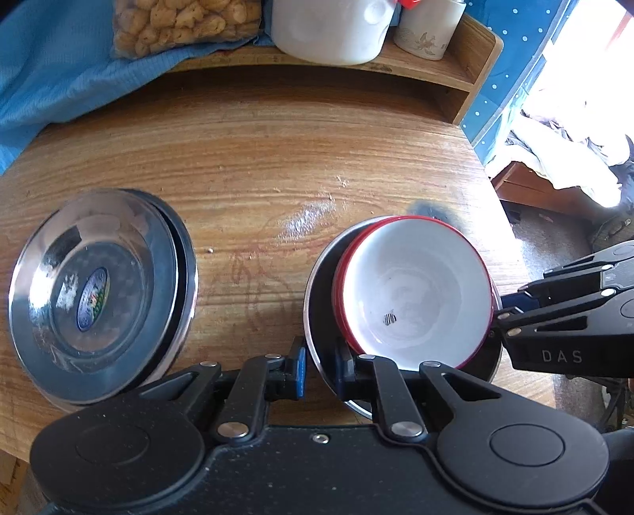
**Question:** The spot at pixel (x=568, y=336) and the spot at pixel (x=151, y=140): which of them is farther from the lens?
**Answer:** the spot at pixel (x=151, y=140)

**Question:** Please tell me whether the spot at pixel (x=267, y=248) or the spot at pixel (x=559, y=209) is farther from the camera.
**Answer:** the spot at pixel (x=559, y=209)

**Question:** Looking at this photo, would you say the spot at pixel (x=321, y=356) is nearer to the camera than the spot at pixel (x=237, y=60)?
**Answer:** yep

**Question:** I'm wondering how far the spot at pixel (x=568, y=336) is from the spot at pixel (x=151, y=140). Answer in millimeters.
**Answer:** about 359 mm

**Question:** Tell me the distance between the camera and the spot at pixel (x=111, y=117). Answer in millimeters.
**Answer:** about 260 mm

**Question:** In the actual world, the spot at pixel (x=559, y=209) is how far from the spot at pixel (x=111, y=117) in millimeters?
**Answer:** about 1745 mm

